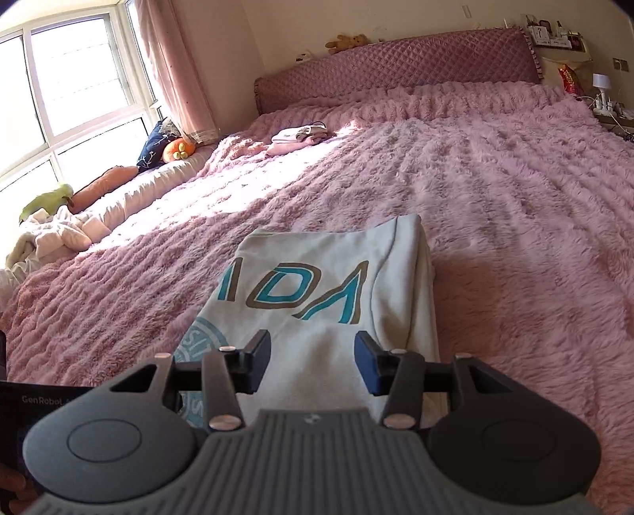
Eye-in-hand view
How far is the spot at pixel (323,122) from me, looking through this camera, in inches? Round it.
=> approx. 60 inches
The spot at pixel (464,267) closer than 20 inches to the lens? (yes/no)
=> yes
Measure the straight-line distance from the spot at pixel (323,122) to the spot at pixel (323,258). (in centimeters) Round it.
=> approx. 142 centimeters
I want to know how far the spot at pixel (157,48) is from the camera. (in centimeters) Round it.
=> approx. 121 centimeters
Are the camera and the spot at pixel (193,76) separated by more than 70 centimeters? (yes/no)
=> yes
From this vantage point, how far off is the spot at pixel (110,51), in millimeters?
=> approx. 1472 millimeters
